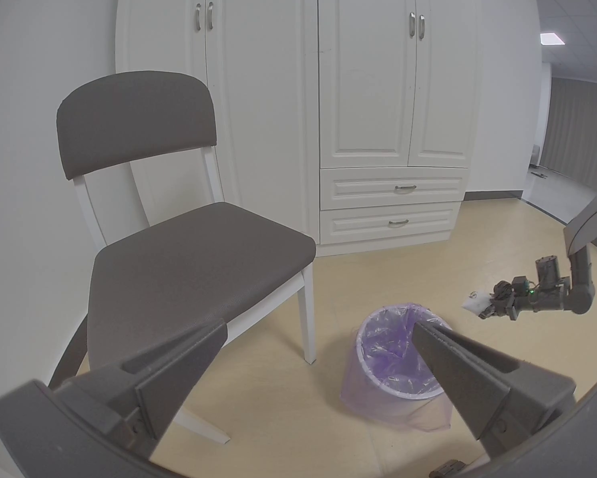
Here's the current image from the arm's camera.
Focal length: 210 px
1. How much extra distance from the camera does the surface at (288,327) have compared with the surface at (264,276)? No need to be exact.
about 41 cm
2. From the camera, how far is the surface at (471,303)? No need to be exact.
about 47 cm
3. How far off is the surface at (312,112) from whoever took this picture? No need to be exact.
about 68 cm
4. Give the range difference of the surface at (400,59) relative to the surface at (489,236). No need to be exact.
about -48 cm
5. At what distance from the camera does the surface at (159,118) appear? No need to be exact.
about 39 cm
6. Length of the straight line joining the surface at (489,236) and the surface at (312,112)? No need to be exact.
about 135 cm
